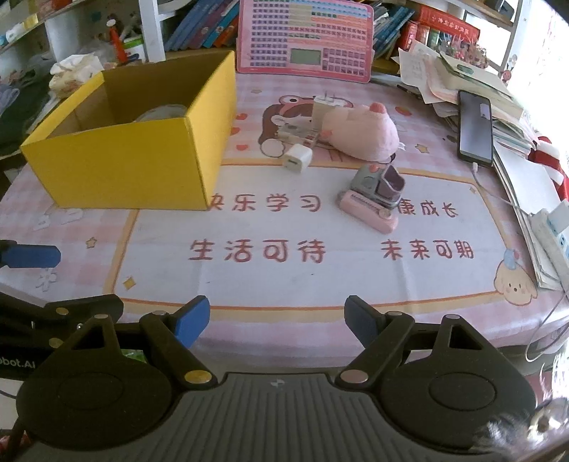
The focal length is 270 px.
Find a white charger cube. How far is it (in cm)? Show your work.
Location: (297, 159)
Endpoints: (285, 152), (310, 163)
Size in the image = √((310 − 285)² + (163 − 152)²) = 27 px
Real size ≈ 3.3 cm
Distance = focal length × real size ÷ size in the image = 270 × 3.3 ÷ 27 = 33.0 cm
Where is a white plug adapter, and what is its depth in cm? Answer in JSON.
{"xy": [325, 106], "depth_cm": 35.1}
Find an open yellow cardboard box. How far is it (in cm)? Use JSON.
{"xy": [135, 166], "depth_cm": 23.1}
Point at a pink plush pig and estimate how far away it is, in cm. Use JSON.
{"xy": [359, 131], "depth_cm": 30.4}
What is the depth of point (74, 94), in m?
0.27
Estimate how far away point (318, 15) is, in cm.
45.0
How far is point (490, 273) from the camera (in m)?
0.25
